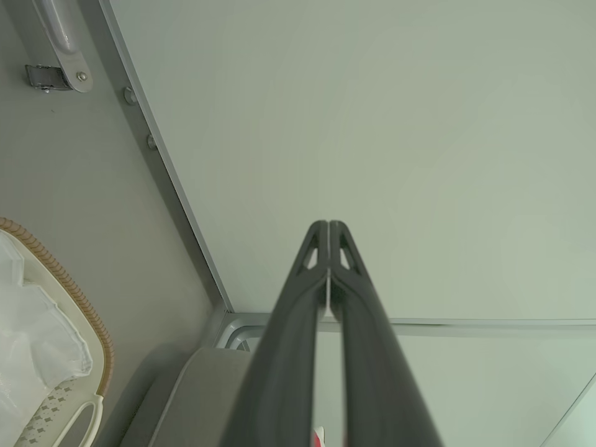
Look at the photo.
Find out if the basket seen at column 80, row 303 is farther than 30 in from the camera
Nope.

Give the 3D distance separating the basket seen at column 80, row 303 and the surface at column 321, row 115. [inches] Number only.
18.4

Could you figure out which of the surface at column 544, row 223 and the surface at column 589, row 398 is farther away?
surface at column 589, row 398

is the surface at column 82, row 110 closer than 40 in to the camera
Yep.

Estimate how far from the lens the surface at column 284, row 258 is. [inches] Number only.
30.9

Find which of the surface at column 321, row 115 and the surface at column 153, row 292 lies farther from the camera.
surface at column 153, row 292

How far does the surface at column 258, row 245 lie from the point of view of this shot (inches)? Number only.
30.5

